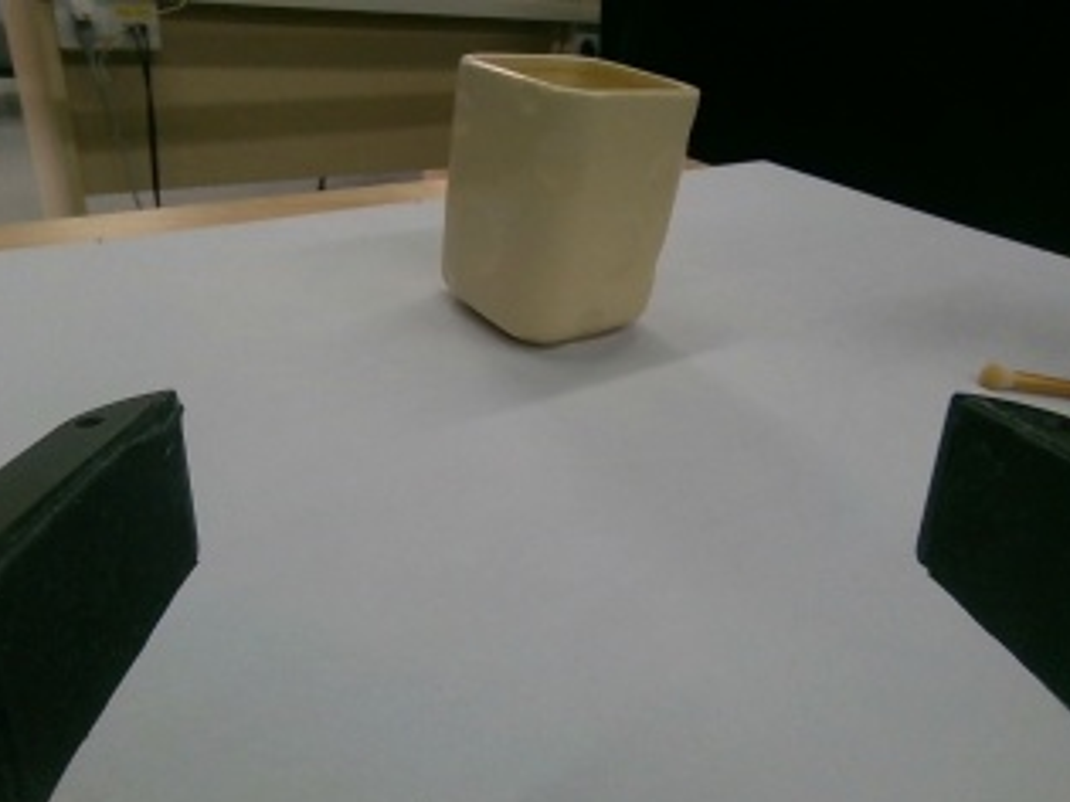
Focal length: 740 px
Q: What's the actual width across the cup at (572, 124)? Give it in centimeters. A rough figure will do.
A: 10cm
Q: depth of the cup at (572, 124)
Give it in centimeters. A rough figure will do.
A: 28cm
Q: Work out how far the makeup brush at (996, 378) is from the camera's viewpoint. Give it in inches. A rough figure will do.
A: 14in
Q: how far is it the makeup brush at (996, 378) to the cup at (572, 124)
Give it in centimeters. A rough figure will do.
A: 24cm
